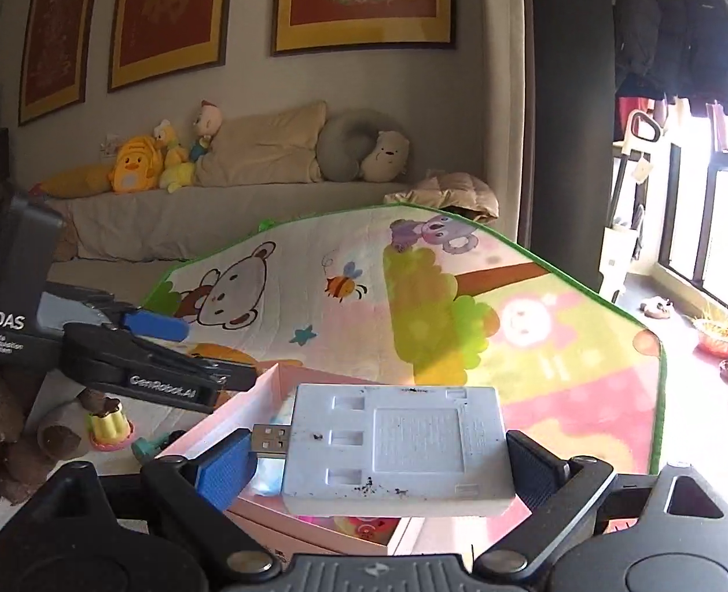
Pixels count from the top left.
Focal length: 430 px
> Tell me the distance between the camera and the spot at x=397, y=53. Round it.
137 centimeters
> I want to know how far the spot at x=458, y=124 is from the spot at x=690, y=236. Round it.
258 centimeters
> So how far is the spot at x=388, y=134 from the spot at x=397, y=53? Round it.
32 centimeters
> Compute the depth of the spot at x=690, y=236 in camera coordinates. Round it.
267 centimeters
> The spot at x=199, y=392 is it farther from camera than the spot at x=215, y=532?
Yes
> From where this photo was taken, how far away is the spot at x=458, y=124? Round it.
138 centimeters
